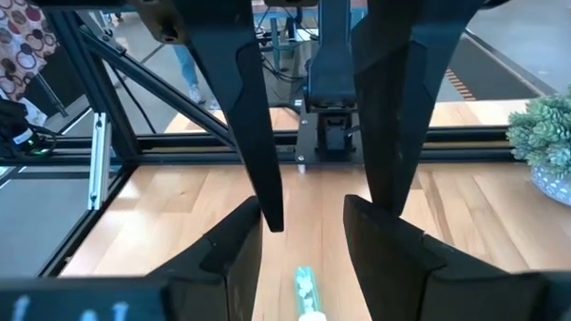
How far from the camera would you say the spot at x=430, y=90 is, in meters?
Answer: Approximately 0.085 meters.
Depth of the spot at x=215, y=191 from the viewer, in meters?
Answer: Roughly 0.472 meters from the viewpoint.
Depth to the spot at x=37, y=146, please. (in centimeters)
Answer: 57.5 centimeters or so.
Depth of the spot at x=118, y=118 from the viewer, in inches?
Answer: Roughly 19.3 inches from the viewpoint.
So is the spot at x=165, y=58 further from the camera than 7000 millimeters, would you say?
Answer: no
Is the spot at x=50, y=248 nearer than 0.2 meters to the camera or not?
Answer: no
